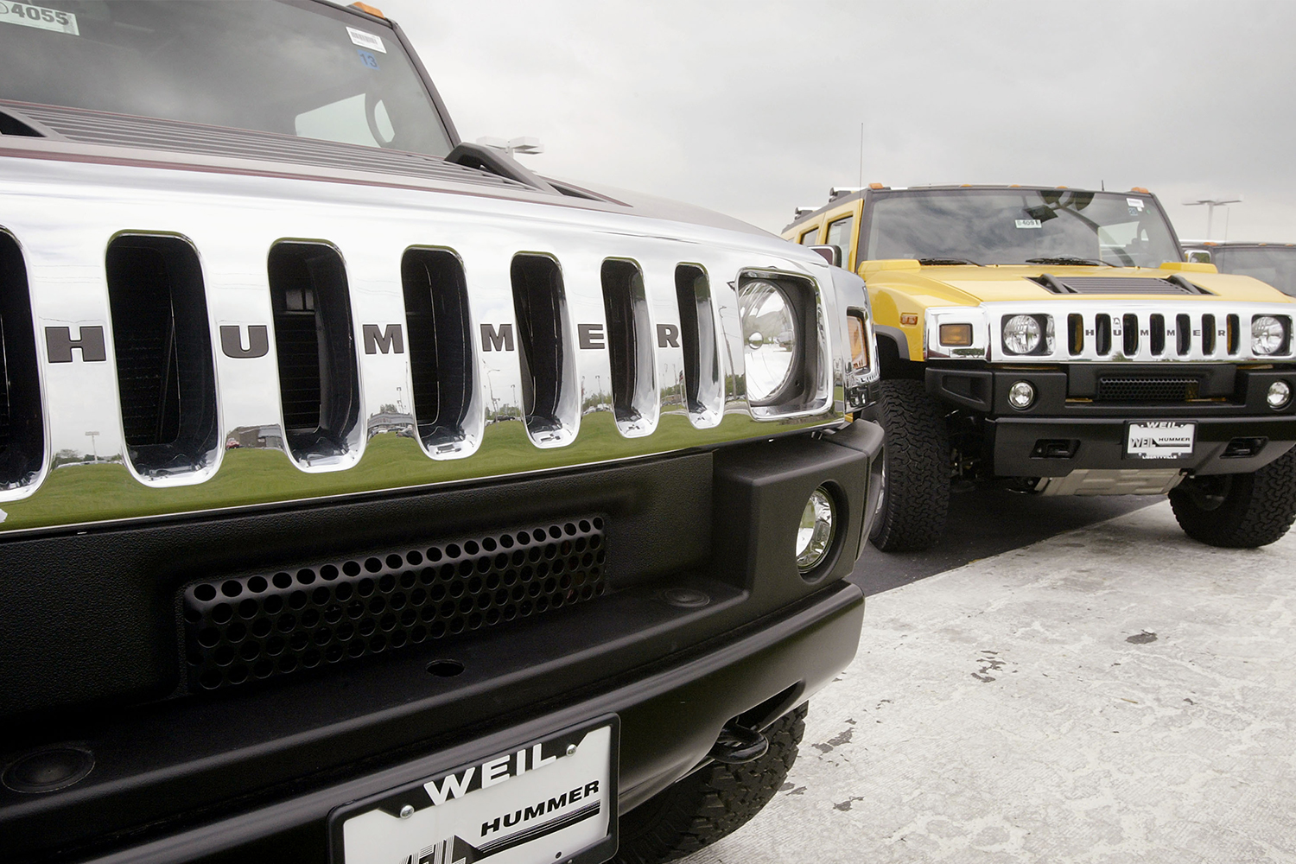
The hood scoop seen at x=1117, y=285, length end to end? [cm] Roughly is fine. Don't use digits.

Seventy-three centimetres

